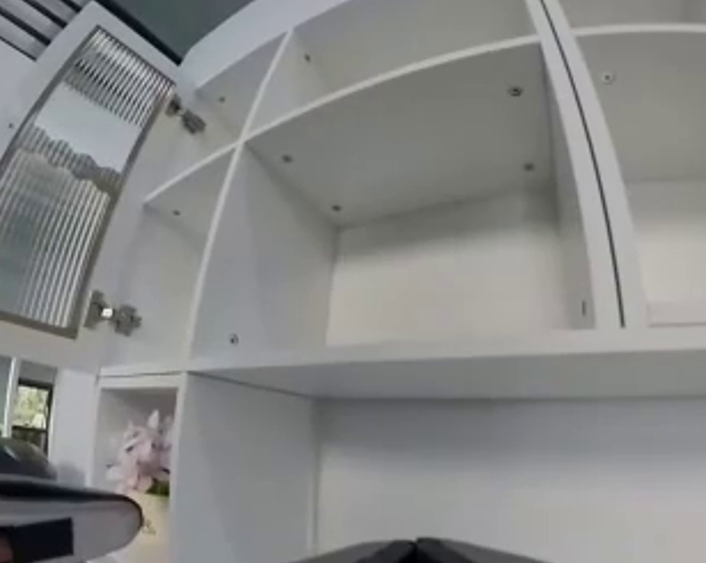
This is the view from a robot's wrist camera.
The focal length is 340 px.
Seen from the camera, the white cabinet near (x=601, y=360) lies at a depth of 178mm.
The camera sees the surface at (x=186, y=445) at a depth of 337mm.
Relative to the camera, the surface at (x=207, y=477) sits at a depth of 346mm.
